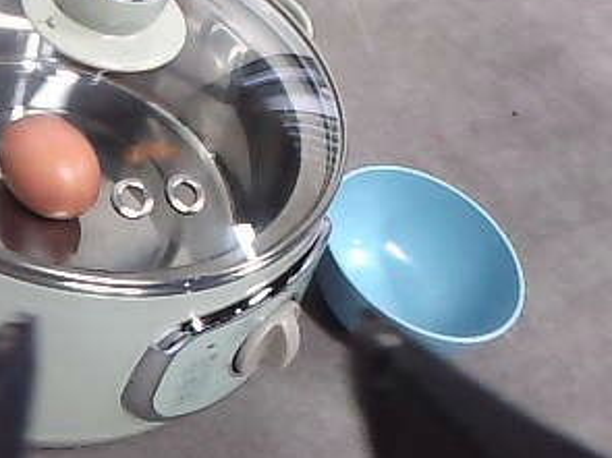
the lid @ (202, 100) range from camera ... 20.2 inches.
camera-to-blue plate @ (426, 260) distance ... 22.6 inches.
pixel (351, 15) to pixel (121, 119) depth separation ... 9.8 inches.
the brown egg @ (50, 164) range from camera ... 17.1 inches.
pixel (210, 417) depth (from camera) ... 18.6 inches.
